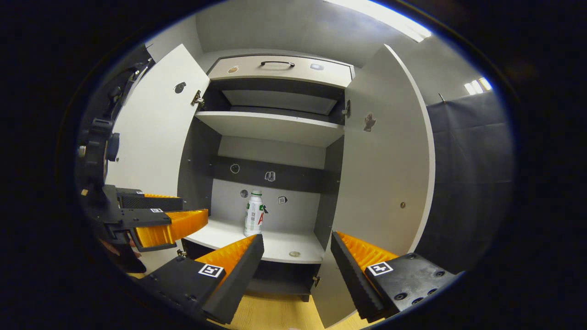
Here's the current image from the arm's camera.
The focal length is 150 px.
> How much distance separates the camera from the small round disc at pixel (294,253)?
It's about 15.3 inches away.
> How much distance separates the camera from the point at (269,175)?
It's about 23.5 inches away.
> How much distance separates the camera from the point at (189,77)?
It's about 9.8 inches away.
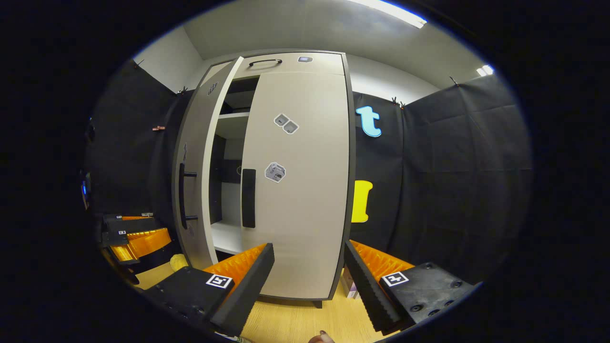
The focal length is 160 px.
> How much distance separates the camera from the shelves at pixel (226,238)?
It's about 17.0 inches away.
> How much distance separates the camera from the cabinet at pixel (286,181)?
It's about 12.8 inches away.
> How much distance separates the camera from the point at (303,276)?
It's about 12.7 inches away.
